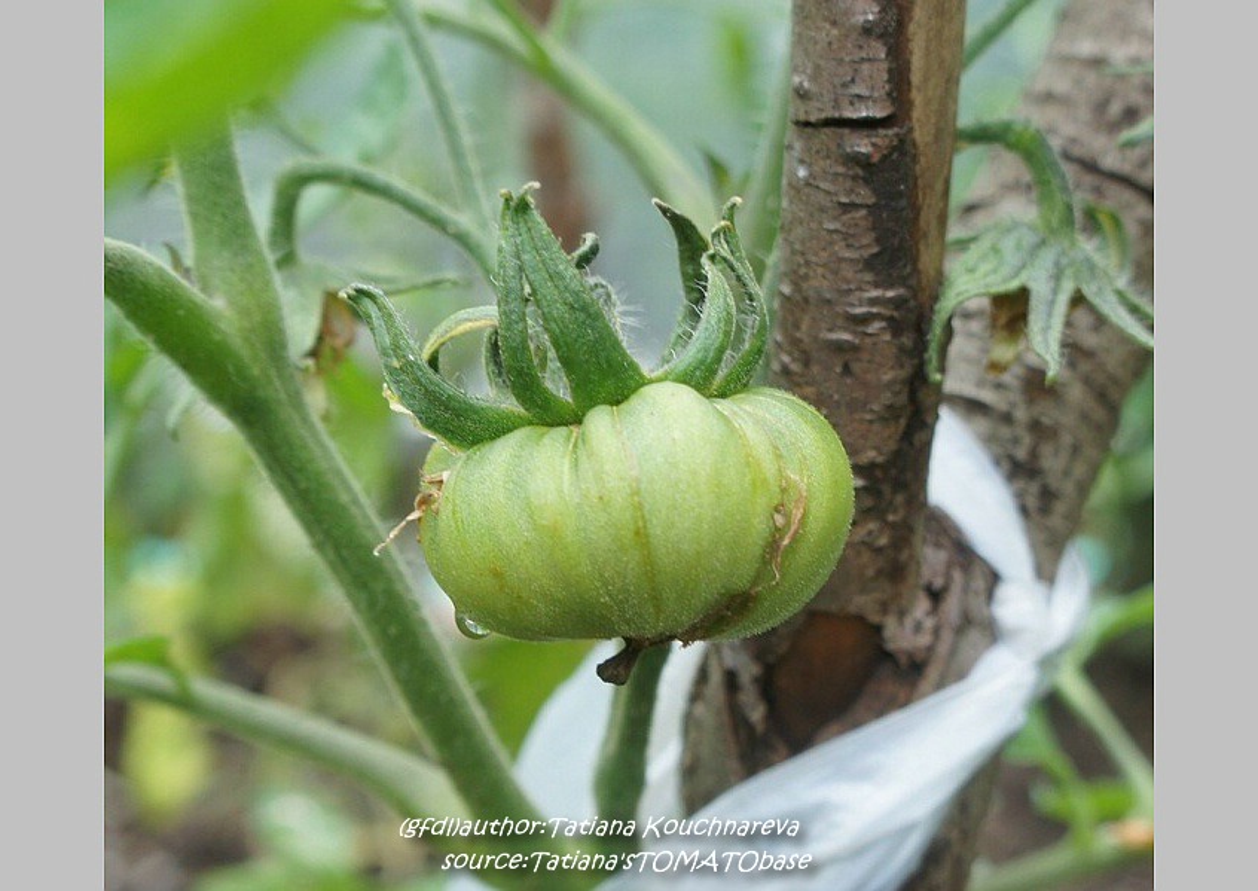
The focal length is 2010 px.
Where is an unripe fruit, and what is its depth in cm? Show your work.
Location: (616, 454)
Opposite edges: (348, 289), (821, 583)
Span in the image = √((821 − 348)² + (583 − 289)²) = 557 px
Real span ≈ 5.9 cm
Depth = focal length × real span / span in the image = 2010 × 5.9 / 557 = 21.3 cm
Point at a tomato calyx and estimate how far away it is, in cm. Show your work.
Location: (570, 332)
Opposite edges: (382, 365), (760, 296)
Span in the image = √((760 − 382)² + (365 − 296)²) = 384 px
Real span ≈ 4.2 cm
Depth = focal length × real span / span in the image = 2010 × 4.2 / 384 = 22.0 cm
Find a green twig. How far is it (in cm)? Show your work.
Location: (307, 479)
Opposite edges: (188, 158), (527, 818)
Span in the image = √((527 − 188)² + (818 − 158)²) = 742 px
Real span ≈ 9.6 cm
Depth = focal length × real span / span in the image = 2010 × 9.6 / 742 = 26.0 cm
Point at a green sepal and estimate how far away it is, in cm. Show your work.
Location: (522, 332)
Opposite edges: (504, 192), (543, 421)
Span in the image = √((543 − 504)² + (421 − 192)²) = 232 px
Real span ≈ 2.5 cm
Depth = focal length × real span / span in the image = 2010 × 2.5 / 232 = 21.7 cm
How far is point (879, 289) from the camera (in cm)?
25.1
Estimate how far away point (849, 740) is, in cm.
28.9
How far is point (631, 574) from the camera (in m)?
0.209
